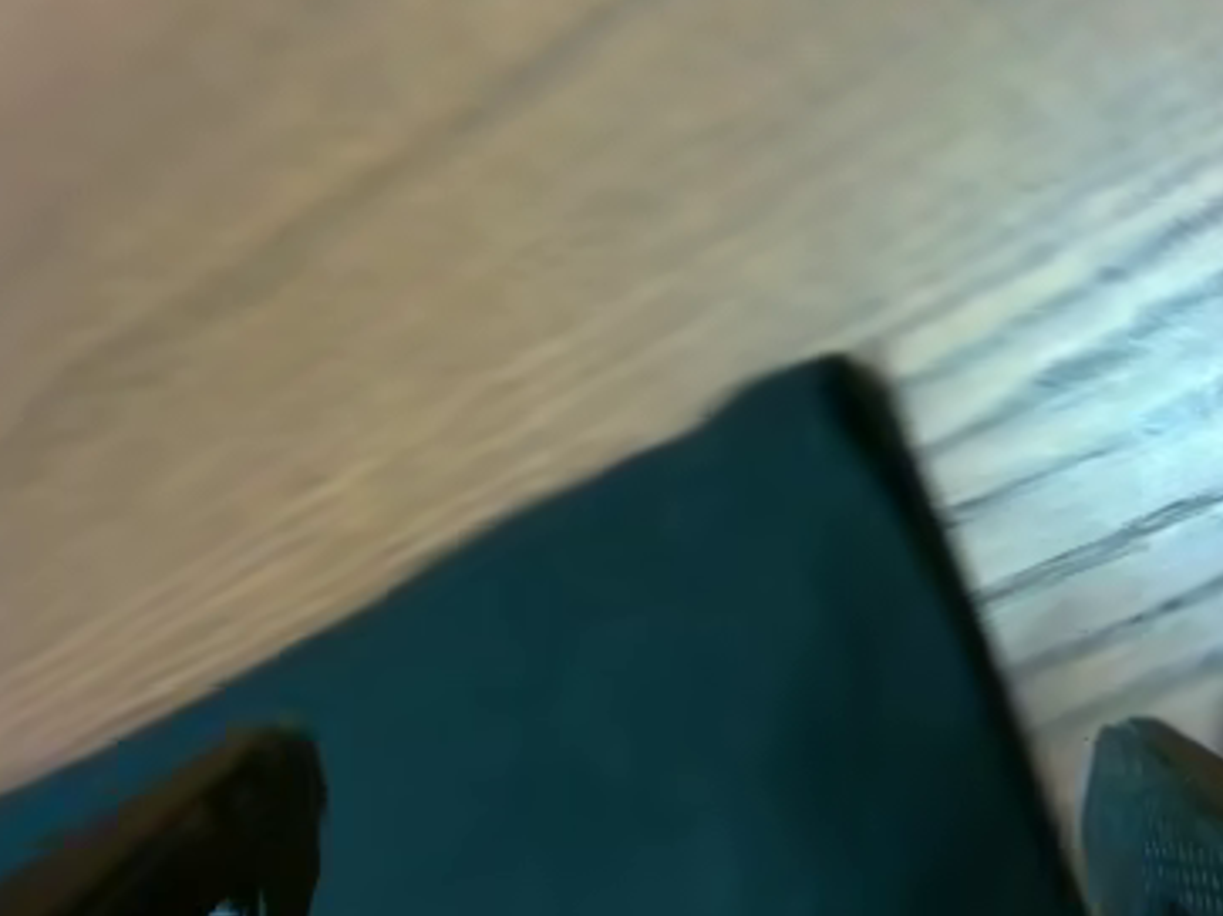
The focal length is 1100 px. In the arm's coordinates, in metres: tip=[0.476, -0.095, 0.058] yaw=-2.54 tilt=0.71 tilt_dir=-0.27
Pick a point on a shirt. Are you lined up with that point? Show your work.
Shirt: at (641, 681)
Going straight down, the gripper lands at: (943, 659)
Offset right in the picture: about -0.052 m
Offset up in the picture: about -0.008 m
Picture right, in the arm's axes = (cos(yaw), sin(yaw)) = (cos(-2.54), sin(-2.54)) = (-0.824, -0.566)
Picture up, in the arm's axes = (-sin(yaw), cos(yaw)) = (0.566, -0.824)
Move = offset right * picture right + offset up * picture up = -0.052 * (-0.824, -0.566) + (-0.008) * (0.566, -0.824) = (0.038, 0.036) m
New position = tip + move = (0.476, -0.095) + (0.038, 0.036) = (0.514, -0.059) m
Distance to move = sqrt(0.038^2 + 0.036^2) = 0.052 m
Lined up (within 0.02 m)? 0.052 >= 0.02, so no
